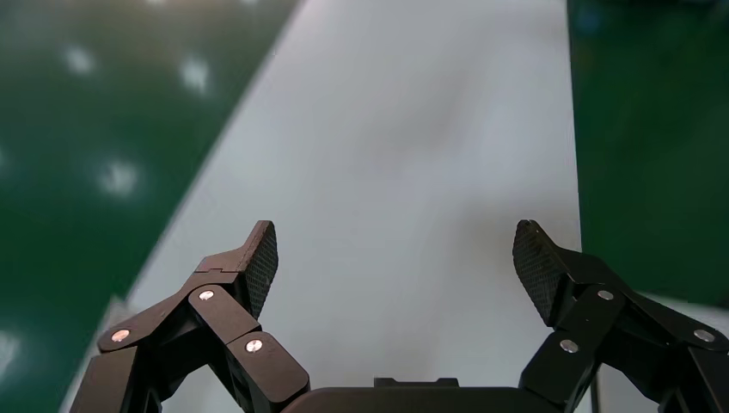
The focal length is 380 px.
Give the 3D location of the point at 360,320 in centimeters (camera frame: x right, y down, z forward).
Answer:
(-0.5, 12.7, 43.5)

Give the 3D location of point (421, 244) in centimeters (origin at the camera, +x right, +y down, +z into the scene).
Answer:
(7.2, 4.3, 48.2)

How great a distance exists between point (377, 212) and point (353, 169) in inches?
3.00

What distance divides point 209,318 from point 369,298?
1.189 feet

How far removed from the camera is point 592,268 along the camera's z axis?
11.8 cm

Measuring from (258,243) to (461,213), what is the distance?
40.7cm

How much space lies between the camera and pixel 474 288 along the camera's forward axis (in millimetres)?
459

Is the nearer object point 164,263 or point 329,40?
point 164,263

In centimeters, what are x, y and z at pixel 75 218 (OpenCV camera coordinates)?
(-37.0, 1.0, 47.3)

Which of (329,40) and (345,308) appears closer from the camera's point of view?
(345,308)

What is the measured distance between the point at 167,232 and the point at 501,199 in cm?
44.6

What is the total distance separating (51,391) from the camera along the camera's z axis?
0.386 meters

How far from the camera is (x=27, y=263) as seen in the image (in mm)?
443

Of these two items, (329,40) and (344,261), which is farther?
(329,40)

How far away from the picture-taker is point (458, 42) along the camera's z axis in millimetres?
665

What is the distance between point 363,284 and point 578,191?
0.341 m

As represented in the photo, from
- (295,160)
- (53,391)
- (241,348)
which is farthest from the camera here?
(295,160)

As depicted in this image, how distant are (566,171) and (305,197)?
15.01 inches

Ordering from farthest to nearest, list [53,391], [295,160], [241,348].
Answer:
[295,160] > [53,391] > [241,348]

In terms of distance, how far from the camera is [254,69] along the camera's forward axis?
609 mm

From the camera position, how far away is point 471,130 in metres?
0.575

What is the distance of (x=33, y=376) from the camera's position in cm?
39.1

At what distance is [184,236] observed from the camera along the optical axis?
1.544ft
